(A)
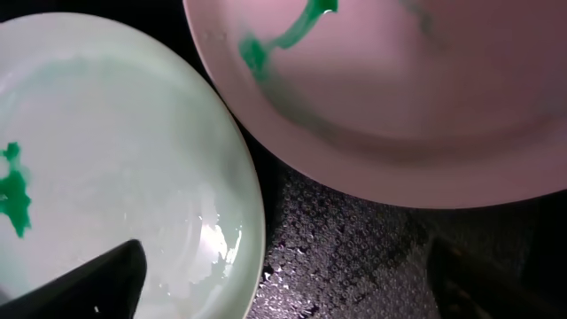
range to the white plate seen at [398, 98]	0.13 m
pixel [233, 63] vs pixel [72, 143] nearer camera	pixel [233, 63]
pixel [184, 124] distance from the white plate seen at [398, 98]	0.10 m
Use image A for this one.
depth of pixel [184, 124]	0.15 m
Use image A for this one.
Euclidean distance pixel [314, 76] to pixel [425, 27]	0.05 m
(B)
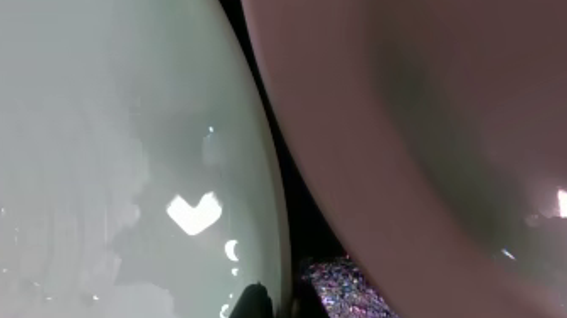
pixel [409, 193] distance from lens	0.09 m
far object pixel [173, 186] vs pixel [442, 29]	pixel [173, 186]
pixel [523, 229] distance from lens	0.09 m
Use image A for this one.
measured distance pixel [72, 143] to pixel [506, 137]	0.21 m
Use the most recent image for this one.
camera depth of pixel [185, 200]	0.11 m
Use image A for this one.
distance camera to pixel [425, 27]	0.12 m
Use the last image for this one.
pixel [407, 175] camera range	0.09 m
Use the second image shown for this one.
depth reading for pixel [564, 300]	0.09 m
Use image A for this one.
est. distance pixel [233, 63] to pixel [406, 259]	0.13 m
